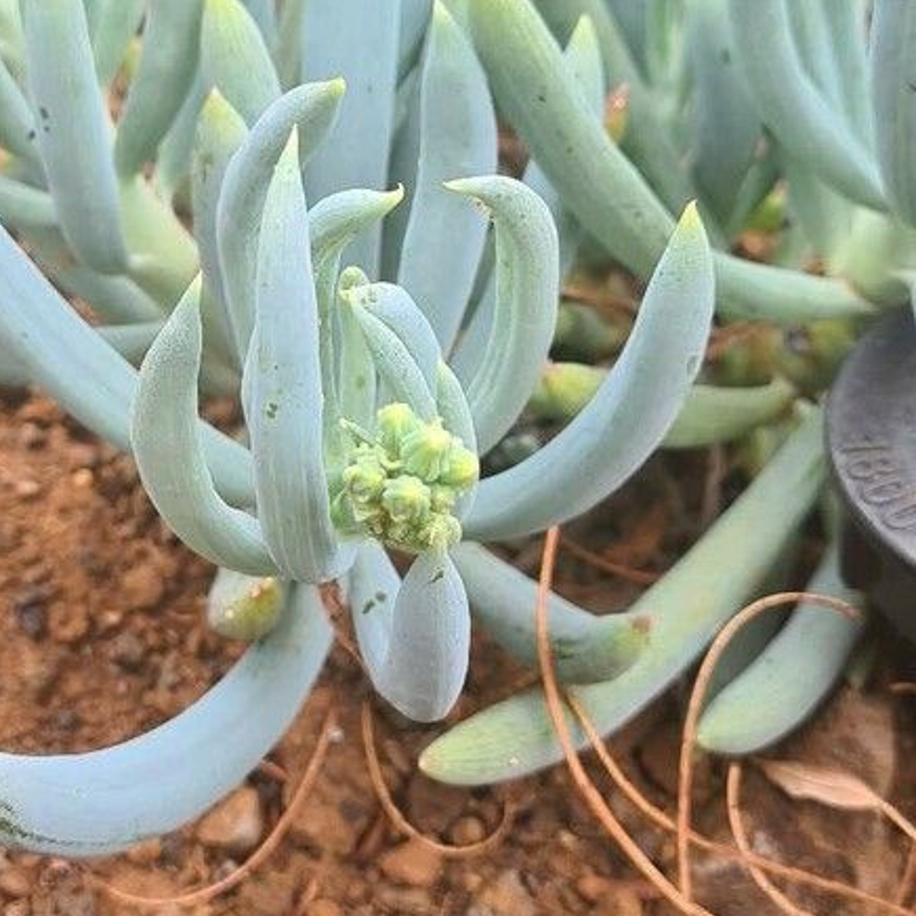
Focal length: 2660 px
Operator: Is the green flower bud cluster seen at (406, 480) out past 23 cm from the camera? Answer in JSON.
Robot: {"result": true}
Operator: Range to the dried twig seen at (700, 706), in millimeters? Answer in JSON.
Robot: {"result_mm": 471}
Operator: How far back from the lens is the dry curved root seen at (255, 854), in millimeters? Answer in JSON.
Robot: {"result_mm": 470}
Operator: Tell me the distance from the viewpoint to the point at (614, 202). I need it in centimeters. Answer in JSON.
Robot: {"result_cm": 45.5}
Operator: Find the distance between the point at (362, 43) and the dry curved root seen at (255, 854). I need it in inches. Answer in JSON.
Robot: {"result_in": 5.7}
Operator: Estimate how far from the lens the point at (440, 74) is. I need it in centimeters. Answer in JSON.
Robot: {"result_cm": 42.3}
